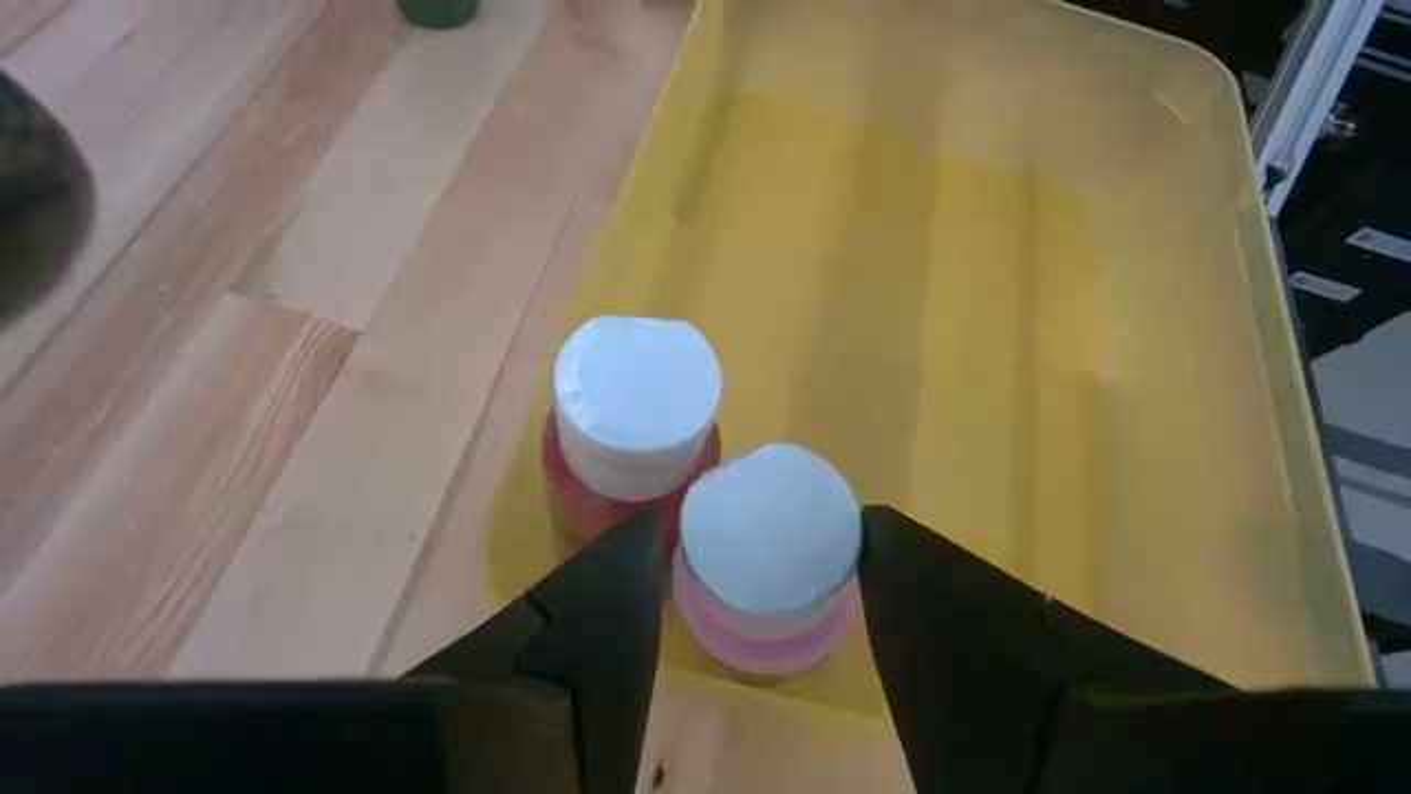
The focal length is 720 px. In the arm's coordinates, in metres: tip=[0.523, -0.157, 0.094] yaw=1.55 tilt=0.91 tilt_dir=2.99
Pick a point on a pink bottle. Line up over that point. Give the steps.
Pink bottle: at (766, 561)
Going straight down, the gripper lands at: (775, 528)
Error right in the picture ≈ -0.004 m
Error up in the picture ≈ -0.008 m
Picture right, in the arm's axes = (cos(yaw), sin(yaw)) = (cos(1.55), sin(1.55)) = (0.021, 1.000)
Picture up, in the arm's axes = (-sin(yaw), cos(yaw)) = (-1.000, 0.021)
Move = error right × picture right + error up × picture up = -0.004 × (0.021, 1.000) + (-0.008) × (-1.000, 0.021) = (0.008, -0.004) m
Goal = tip + move = (0.523, -0.157) + (0.008, -0.004) = (0.531, -0.161) m
Distance to move = √(0.008² + (-0.004)²) = 0.009 m
Already lined up (within 0.02 m)? 0.009 < 0.02, so yes
